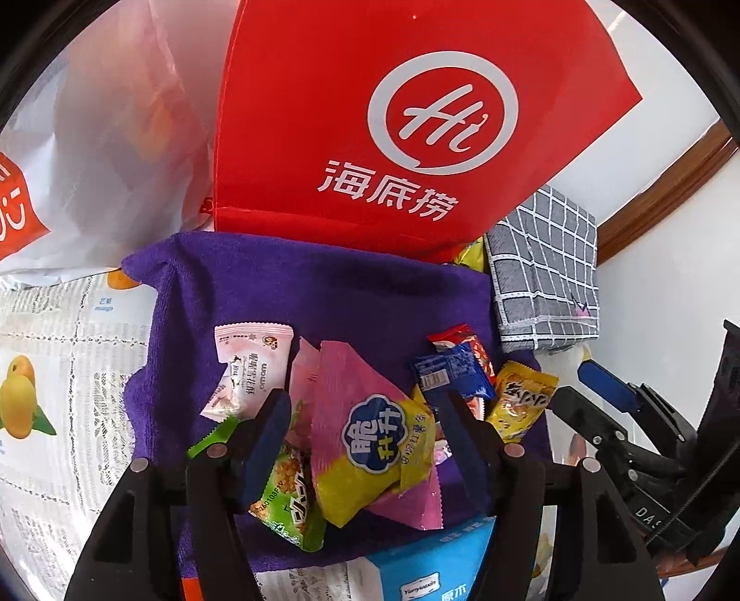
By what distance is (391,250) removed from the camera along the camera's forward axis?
0.230m

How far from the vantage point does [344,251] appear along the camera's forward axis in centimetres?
20.4

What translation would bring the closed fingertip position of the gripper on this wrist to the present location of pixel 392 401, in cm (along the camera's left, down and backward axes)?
(-1.4, 0.6, -0.9)

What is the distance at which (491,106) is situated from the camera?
105 mm

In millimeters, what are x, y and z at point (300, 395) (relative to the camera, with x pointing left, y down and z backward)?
(38, 44, -162)

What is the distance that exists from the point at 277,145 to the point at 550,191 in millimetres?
381

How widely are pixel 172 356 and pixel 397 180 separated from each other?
0.564 ft

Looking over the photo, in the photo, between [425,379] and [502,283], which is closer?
[425,379]

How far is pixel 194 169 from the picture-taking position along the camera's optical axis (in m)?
0.155

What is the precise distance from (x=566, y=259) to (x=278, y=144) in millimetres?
424

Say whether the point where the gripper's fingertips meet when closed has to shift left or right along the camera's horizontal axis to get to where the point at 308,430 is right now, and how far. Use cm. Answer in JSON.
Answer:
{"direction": "left", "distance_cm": 3.1}

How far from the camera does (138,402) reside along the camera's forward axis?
11.4 centimetres

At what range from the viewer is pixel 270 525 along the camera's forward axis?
4.47 inches

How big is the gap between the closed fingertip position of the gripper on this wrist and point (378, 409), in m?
0.013

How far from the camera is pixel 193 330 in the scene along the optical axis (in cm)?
15.8

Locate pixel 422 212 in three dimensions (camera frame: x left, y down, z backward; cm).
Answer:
(-4.1, -7.8, -19.1)

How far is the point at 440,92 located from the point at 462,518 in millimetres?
264

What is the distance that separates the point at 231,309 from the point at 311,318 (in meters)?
0.058

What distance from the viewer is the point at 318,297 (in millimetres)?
211

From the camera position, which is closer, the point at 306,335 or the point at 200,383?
the point at 200,383

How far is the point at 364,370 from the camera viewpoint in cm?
15.6

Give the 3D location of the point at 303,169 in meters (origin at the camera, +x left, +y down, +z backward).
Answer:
(0.035, -0.087, -0.144)

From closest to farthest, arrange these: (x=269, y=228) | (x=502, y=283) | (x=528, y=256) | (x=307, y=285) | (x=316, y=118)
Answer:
(x=316, y=118) → (x=269, y=228) → (x=307, y=285) → (x=502, y=283) → (x=528, y=256)

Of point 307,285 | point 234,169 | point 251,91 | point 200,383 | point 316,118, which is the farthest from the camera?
point 307,285

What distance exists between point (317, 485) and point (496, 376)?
20.0cm

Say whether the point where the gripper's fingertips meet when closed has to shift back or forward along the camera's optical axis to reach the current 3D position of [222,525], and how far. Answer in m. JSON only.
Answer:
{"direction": "back", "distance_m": 0.084}

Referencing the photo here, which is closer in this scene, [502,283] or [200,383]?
[200,383]
